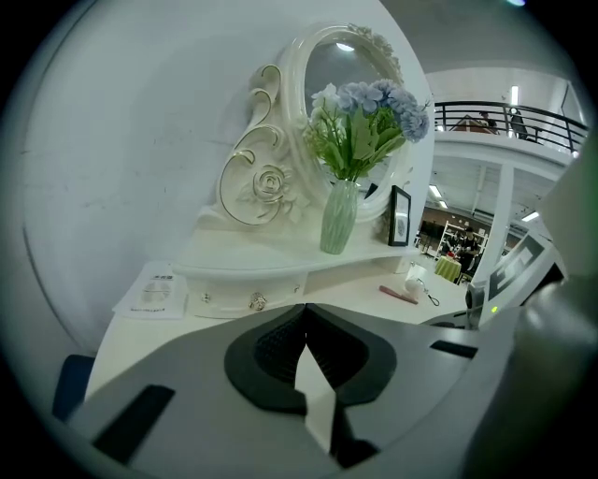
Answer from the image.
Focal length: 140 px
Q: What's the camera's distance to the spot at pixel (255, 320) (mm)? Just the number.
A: 80
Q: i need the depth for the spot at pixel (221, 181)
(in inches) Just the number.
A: 8.2
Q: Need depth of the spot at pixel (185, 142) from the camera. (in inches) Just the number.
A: 7.1
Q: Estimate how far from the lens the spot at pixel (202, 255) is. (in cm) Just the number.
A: 15.6
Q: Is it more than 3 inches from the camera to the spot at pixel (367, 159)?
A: yes
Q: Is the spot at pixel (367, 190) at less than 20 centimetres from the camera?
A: no
